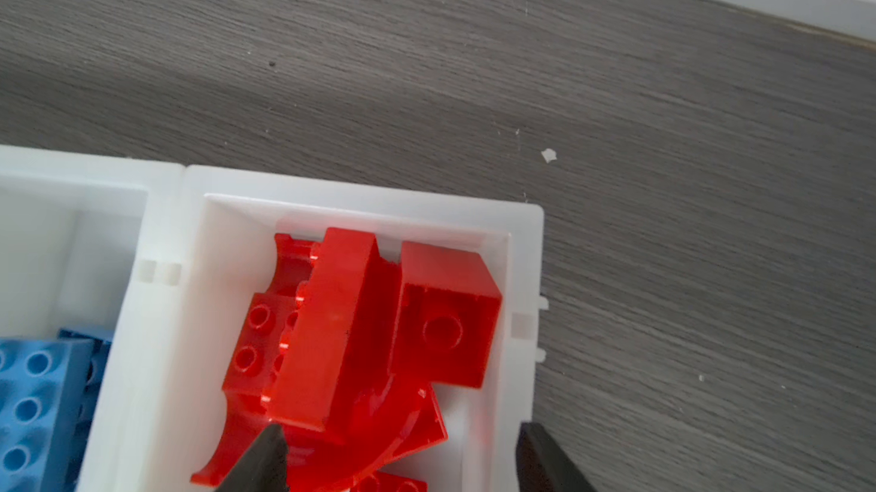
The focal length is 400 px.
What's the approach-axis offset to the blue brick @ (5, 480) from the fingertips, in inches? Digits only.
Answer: 1.2
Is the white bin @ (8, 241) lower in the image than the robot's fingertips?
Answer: no
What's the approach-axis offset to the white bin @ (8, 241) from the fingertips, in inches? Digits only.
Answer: 3.9
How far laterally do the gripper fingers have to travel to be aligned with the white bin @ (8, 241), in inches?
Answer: 7.1 to the left
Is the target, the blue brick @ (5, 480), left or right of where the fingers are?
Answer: left
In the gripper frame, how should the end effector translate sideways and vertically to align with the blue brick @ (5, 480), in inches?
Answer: 5.8 to the left, 2.5 down
